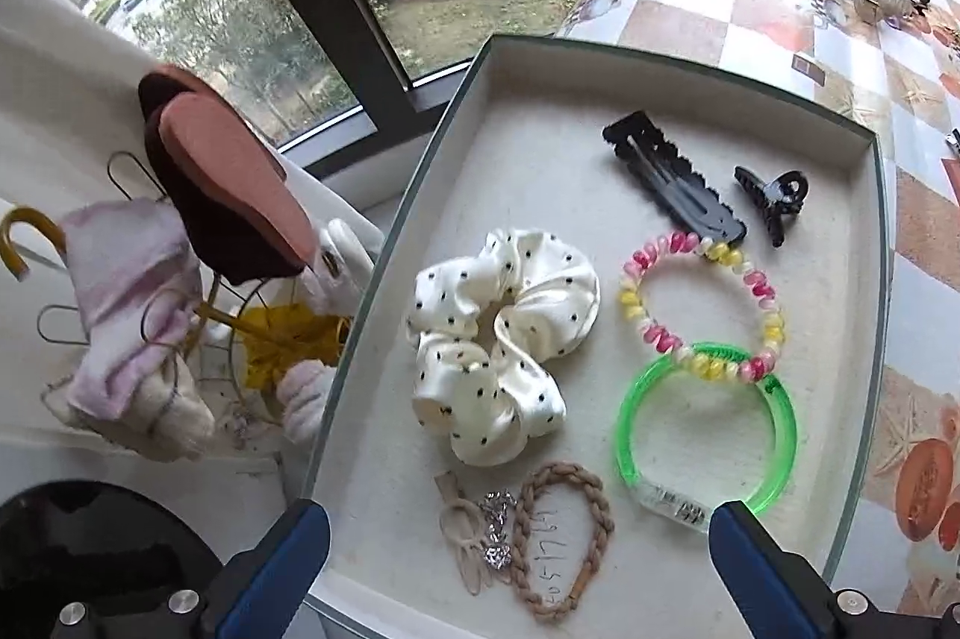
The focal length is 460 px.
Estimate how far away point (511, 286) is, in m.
0.18
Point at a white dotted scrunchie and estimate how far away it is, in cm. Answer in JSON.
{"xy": [482, 398], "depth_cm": 15.0}
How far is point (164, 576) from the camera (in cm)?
43.3
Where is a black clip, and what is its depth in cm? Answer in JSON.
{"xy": [656, 162], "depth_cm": 19.8}
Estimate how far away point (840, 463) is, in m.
0.15
